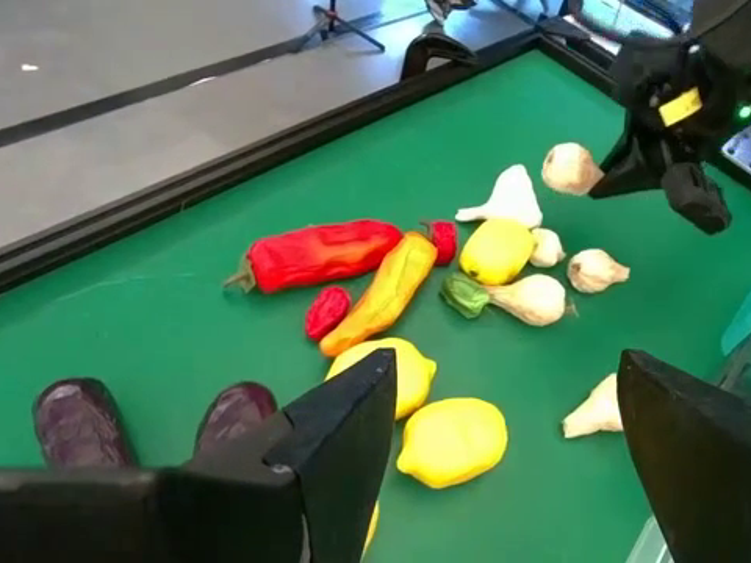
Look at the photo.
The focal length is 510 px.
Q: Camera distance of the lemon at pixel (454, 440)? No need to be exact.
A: Around 285mm.
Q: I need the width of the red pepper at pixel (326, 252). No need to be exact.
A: Just about 41mm.
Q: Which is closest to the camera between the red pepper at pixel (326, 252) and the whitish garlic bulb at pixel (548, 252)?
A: Going with the red pepper.
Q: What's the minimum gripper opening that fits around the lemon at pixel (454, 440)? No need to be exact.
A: Probably around 60mm.
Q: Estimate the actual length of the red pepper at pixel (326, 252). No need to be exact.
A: My estimate is 113mm.
